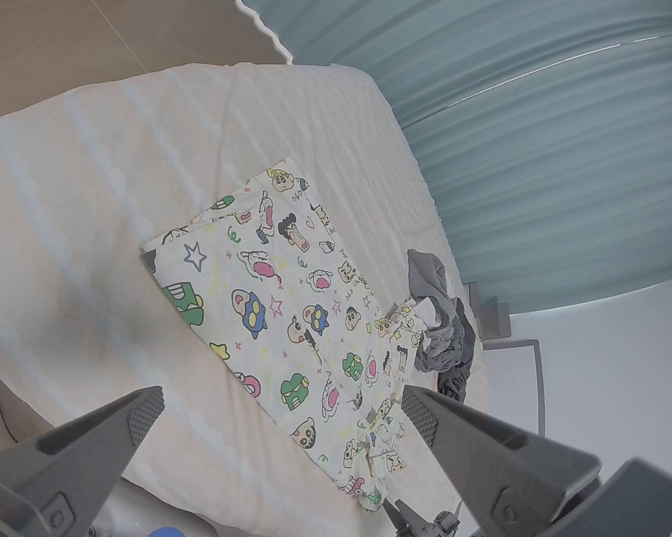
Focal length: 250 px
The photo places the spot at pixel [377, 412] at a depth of 47.8 centimeters.
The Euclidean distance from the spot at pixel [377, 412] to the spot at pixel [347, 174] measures 51.3 centimeters.
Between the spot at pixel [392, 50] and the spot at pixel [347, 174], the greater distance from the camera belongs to the spot at pixel [392, 50].
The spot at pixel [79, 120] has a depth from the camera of 14.7 centimeters.
